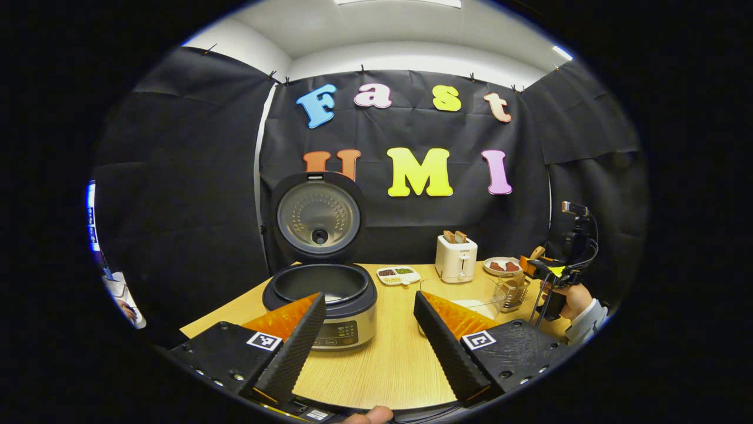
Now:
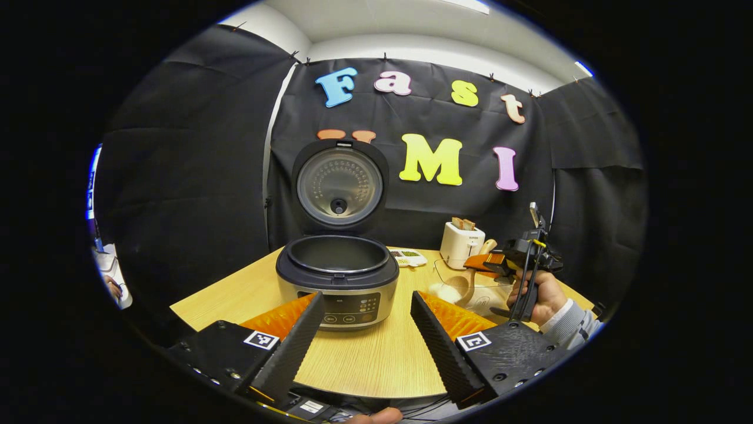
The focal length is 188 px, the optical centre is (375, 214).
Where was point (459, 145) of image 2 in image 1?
[446, 153]
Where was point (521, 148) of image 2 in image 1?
[510, 148]
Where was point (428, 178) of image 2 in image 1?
[417, 191]
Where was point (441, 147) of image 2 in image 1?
[428, 158]
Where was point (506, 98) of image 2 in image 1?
[490, 98]
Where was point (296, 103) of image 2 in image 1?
[279, 126]
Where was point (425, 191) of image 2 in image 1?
[416, 206]
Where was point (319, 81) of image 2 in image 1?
[299, 101]
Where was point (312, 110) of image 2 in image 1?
[295, 132]
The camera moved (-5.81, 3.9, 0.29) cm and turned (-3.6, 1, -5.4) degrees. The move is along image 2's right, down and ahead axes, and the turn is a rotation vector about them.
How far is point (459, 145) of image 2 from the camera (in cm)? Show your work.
In image 1: (446, 153)
Lens distortion: too large to triangulate
Depth by eye: about 85.6 cm
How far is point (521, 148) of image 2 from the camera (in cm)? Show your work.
In image 1: (510, 148)
Lens distortion: too large to triangulate
Depth by eye: about 78.6 cm
